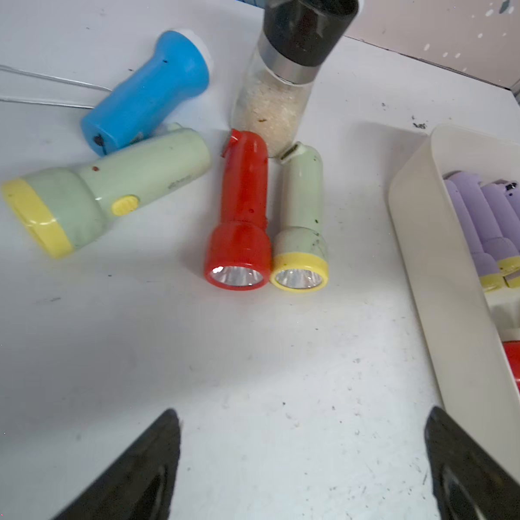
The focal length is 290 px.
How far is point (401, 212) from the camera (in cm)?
29.4
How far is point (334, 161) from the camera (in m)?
0.319
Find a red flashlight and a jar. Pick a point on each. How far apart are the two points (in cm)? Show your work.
Red flashlight: pixel (238, 261), depth ≈ 18.7 cm
Jar: pixel (304, 26), depth ≈ 18.1 cm
Gap in the image plane ≈ 14.3 cm
Depth gap = 18.7 − 18.1 = 0.6 cm
Total distance = √(gap in the image plane² + depth gap²) = √(14.3² + 0.6²) = 14.3 cm
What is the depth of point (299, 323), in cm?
23.3
